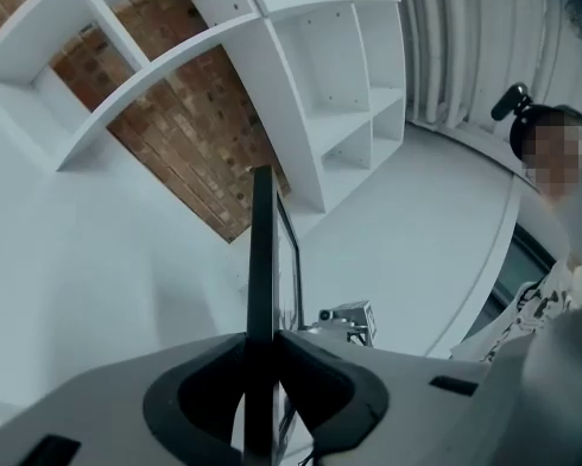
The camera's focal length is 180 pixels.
Q1. For this image, determine the depth of the spot at column 152, row 145. [cm] Round it. Digits only.
A1. 47

Q2. Of the spot at column 307, row 159 and the spot at column 299, row 207, which lies nearer to the camera?
A2. spot at column 307, row 159

Q3. I want to know how far the spot at column 122, row 201 is from the camera. [cm] Round it. Digits only.
A3. 32

Q4. What distance separates the spot at column 323, row 246 from the camera? [cm] Round it. Digits only.
A4. 104

